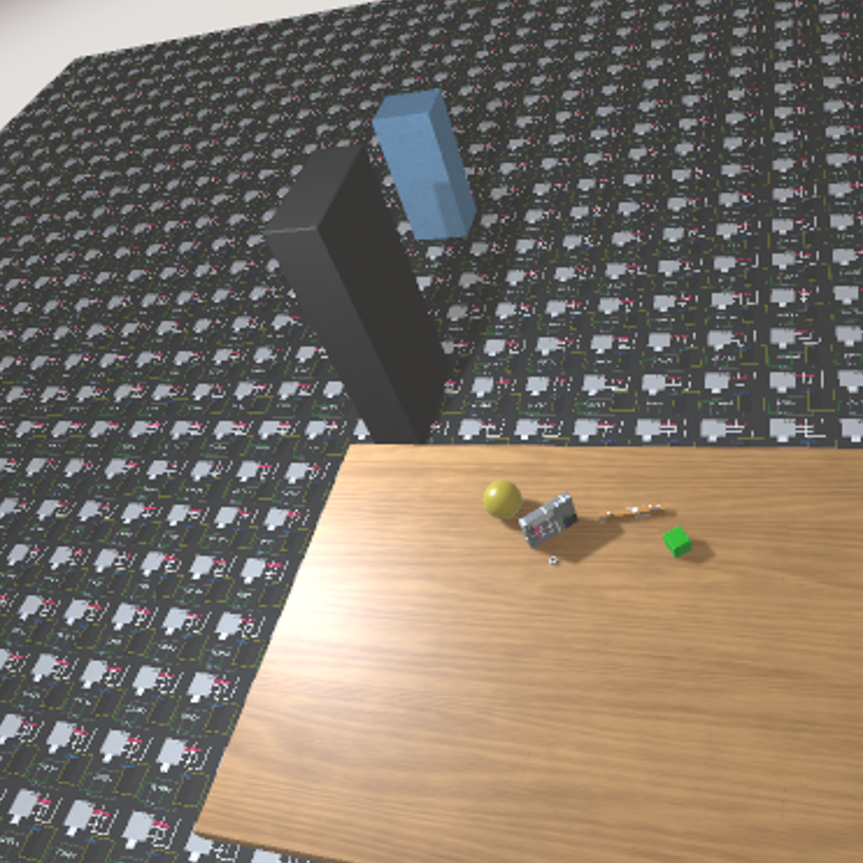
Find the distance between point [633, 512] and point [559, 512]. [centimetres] 10.4 centimetres.
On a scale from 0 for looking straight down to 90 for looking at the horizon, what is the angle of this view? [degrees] 46 deg.
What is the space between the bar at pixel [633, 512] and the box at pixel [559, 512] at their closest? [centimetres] 3.0 centimetres.
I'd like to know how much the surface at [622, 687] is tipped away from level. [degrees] 0 deg.
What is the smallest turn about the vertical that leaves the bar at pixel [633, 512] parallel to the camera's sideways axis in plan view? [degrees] 3 deg.
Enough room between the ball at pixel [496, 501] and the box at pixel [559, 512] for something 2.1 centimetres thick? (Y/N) Y.
